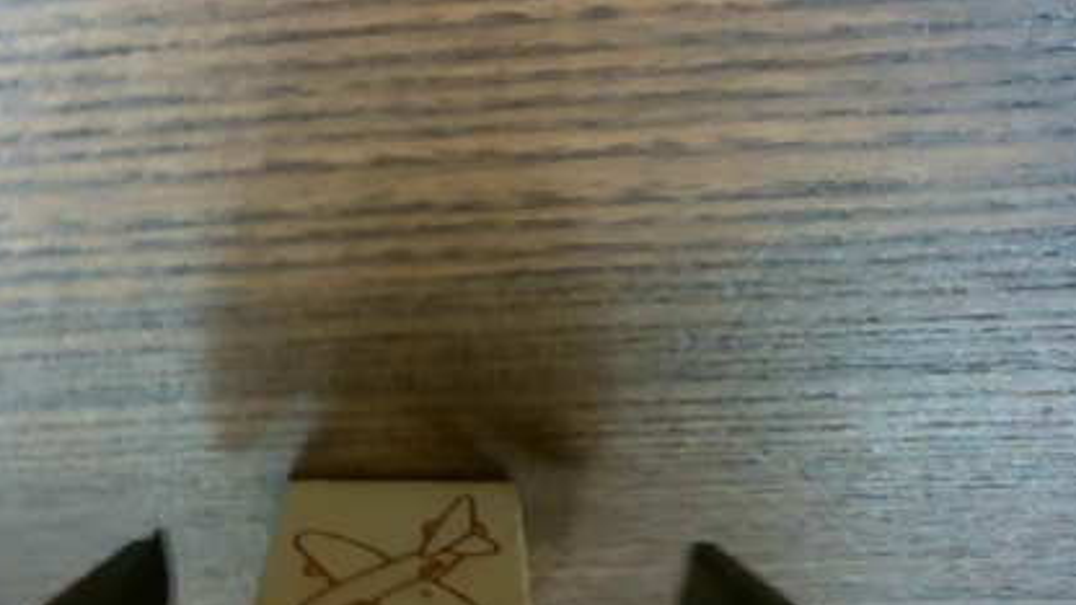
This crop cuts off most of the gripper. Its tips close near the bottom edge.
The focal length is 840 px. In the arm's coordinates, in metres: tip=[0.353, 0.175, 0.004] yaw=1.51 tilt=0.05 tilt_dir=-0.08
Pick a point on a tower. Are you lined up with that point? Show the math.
Tower: at (376, 590)
Going straight down, the gripper lands at: (422, 582)
Error right in the picture ≈ -0.004 m
Error up in the picture ≈ 0.003 m
Picture right, in the arm's axes = (cos(yaw), sin(yaw)) = (cos(1.51), sin(1.51)) = (0.061, 0.998)
Picture up, in the arm's axes = (-sin(yaw), cos(yaw)) = (-0.998, 0.061)
Move = error right · picture right + error up · picture up = -0.004 · (0.061, 0.998) + 0.003 · (-0.998, 0.061) = (-0.003, -0.004) m
New position = tip + move = (0.353, 0.175) + (-0.003, -0.004) = (0.350, 0.171) m
Distance to move = √((-0.003)² + (-0.004)²) = 0.005 m
Lined up (within 0.02 m)? 0.005 < 0.02, so yes
